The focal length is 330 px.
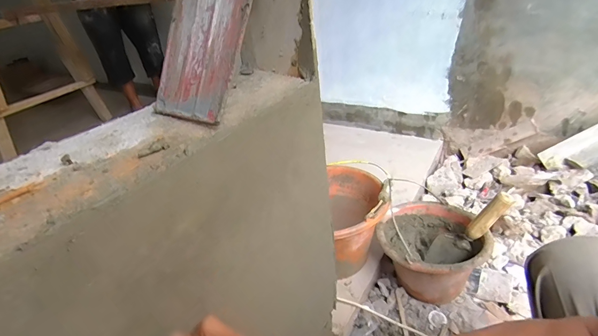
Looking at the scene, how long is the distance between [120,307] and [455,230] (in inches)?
32.57

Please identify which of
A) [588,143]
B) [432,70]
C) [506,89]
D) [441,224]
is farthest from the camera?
[432,70]

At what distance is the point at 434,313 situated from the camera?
2.555 feet

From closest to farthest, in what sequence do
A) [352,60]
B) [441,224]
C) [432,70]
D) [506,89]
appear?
[441,224] → [506,89] → [432,70] → [352,60]

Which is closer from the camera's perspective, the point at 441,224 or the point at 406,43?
the point at 441,224

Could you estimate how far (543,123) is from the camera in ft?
3.992

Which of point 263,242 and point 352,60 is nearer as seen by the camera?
point 263,242

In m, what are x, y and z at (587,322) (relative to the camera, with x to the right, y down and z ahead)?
(0.224, 0.120, 0.256)

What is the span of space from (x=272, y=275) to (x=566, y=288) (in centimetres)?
33.9

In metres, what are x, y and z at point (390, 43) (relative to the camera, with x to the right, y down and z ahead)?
(0.386, -0.527, 1.394)

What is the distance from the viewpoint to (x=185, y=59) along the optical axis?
316mm

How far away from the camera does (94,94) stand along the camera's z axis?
2.011m

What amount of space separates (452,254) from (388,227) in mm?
165

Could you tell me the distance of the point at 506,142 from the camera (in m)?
1.276

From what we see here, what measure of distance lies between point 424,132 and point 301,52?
1206mm

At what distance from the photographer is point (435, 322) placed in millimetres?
762

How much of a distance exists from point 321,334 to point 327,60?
1.282 meters

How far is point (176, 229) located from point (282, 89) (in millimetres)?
196

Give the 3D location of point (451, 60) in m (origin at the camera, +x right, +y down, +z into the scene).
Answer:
(0.585, -0.411, 1.261)

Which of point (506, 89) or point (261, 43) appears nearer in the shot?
point (261, 43)

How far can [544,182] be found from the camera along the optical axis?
108.7 cm

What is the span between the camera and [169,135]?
292 mm

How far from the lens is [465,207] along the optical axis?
1.131 meters
